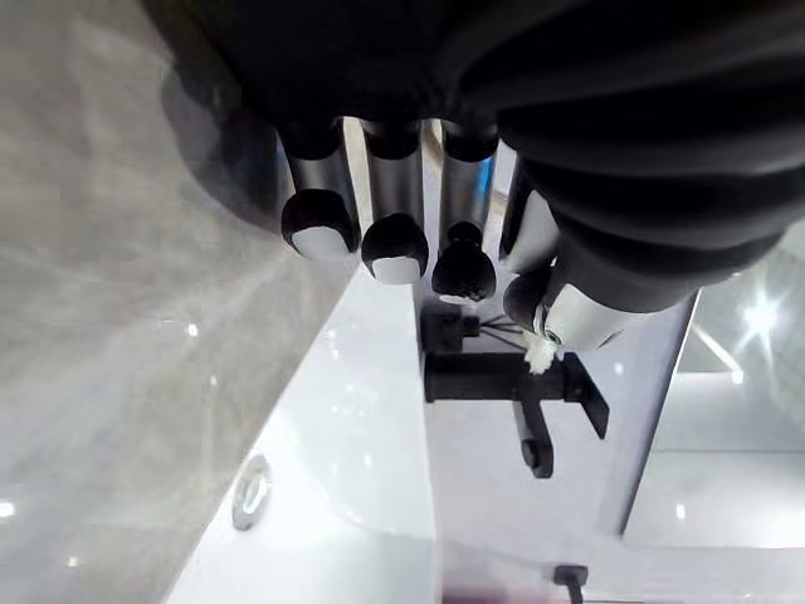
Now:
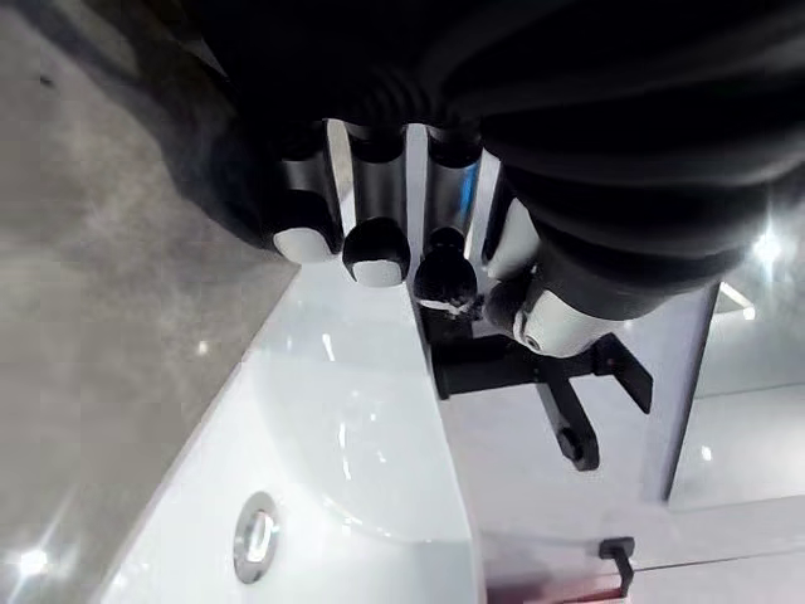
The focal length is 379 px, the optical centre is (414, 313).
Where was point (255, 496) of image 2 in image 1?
[256, 458]
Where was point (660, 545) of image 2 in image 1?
[612, 579]
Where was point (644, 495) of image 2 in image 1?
[602, 526]
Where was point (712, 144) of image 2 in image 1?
on the gripper
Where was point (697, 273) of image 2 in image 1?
on the gripper
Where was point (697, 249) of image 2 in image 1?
on the gripper
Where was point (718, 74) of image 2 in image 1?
on the gripper
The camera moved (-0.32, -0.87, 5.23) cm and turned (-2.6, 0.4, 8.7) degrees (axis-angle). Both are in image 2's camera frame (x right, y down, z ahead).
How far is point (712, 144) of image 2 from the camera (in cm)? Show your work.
In image 1: it moves with the camera, so can't triangulate
Estimated depth ≈ 4.1 cm
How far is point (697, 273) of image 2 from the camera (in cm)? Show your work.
In image 1: it moves with the camera, so can't triangulate
Estimated depth ≈ 5.8 cm
